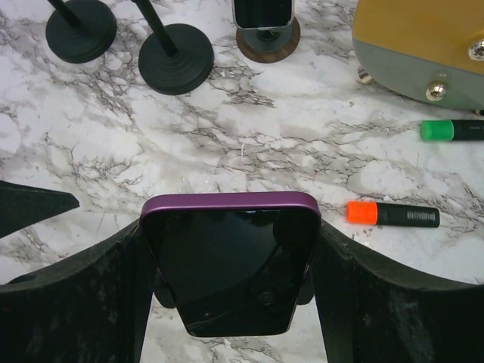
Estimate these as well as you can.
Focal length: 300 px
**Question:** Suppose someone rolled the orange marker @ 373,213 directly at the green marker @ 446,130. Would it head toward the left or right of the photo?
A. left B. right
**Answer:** B.

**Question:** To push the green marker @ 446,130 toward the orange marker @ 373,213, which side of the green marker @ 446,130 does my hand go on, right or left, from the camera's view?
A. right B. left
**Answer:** A.

